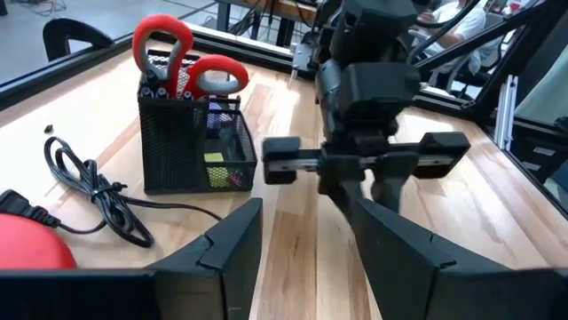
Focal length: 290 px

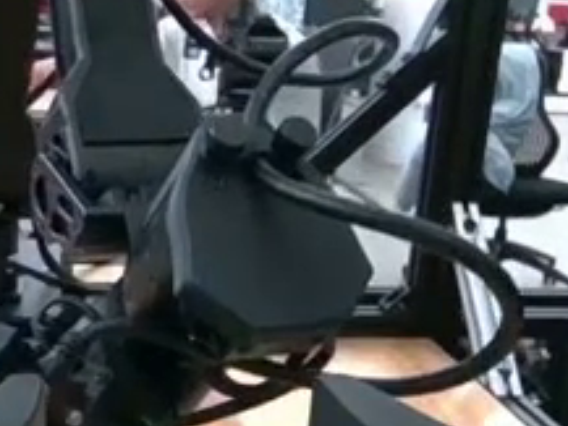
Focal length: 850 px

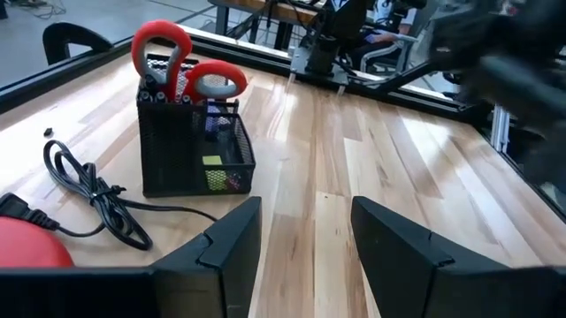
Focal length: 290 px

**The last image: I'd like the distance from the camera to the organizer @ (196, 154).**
10 inches

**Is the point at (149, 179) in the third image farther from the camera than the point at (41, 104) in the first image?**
no

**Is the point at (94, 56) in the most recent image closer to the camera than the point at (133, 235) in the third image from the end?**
no

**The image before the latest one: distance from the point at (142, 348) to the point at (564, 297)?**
23 inches

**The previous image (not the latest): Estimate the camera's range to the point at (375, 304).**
28 inches

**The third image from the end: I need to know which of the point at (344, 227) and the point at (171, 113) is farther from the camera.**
the point at (344, 227)

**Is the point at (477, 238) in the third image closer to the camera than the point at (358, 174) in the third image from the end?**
no

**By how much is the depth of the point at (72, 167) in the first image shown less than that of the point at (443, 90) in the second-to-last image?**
16 inches

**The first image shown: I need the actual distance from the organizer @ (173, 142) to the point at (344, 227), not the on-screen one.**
7 inches

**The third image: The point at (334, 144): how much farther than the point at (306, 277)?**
7 inches

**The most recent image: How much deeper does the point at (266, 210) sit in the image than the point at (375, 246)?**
8 inches

